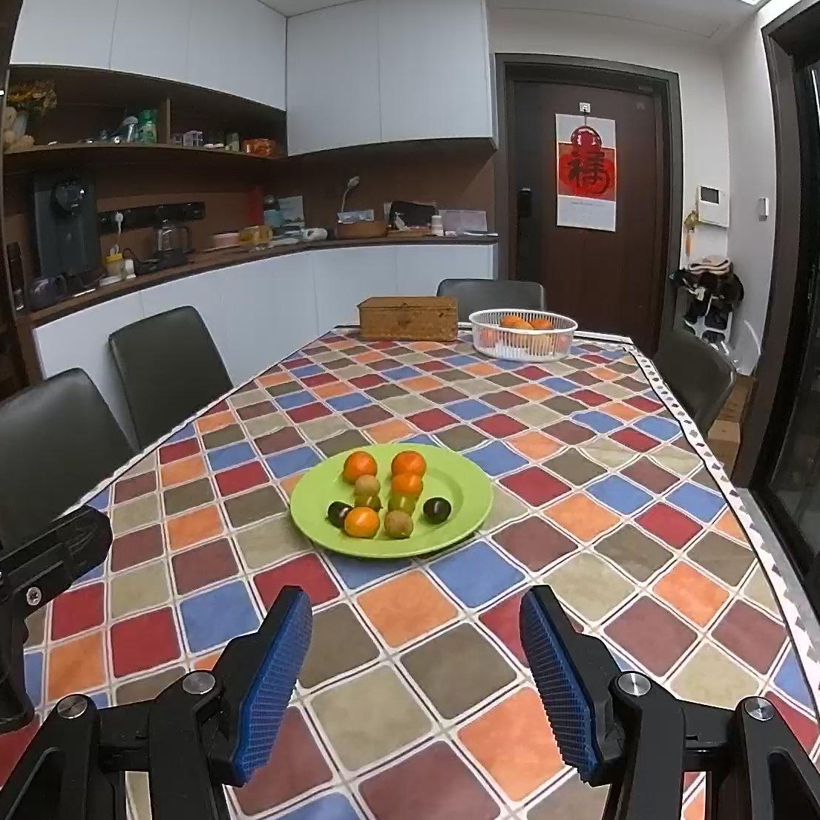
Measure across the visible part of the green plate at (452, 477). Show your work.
Real size ≈ 21.0 cm
Edges: (291, 501), (491, 501)
Apparent size = 491 - 291 = 200 px
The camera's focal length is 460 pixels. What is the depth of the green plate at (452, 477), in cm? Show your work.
Distance = focal length × real size / apparent size = 460 × 21.0 / 200 = 48.3 cm
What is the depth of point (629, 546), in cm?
41.8
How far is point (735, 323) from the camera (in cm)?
171.6
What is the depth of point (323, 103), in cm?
160.8
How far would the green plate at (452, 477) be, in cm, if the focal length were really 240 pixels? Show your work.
Distance = focal length × real size / apparent size = 240 × 21.0 / 200 = 25.2 cm
